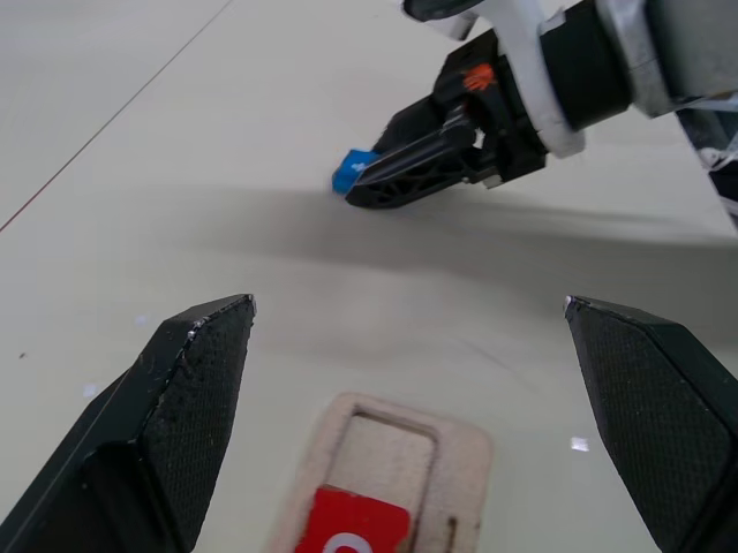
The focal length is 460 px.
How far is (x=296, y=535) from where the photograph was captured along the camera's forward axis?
5.50 inches

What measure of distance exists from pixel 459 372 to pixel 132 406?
0.14 meters

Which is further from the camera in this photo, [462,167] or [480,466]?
[462,167]

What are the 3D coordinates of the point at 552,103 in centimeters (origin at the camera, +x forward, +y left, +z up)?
(17.6, -7.2, 6.8)

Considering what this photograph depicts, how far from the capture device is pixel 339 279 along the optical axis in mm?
208

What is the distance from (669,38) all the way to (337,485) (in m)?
0.19

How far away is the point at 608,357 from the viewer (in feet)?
0.27

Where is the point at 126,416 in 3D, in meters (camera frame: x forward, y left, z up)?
(0.059, 0.032, -0.018)

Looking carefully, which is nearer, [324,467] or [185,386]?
[185,386]

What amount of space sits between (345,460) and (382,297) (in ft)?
0.24

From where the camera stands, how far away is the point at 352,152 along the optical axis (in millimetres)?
251

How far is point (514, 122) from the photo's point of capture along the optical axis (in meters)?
0.19

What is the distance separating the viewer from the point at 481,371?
0.18 meters

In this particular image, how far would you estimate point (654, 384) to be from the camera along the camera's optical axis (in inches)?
2.76

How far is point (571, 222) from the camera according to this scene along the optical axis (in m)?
0.23

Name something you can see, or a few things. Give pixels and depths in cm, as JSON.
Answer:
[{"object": "long shallow light-wood tray", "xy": [398, 461], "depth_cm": 15.4}]

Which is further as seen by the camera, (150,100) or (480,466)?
(150,100)

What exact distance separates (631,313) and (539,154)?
135mm
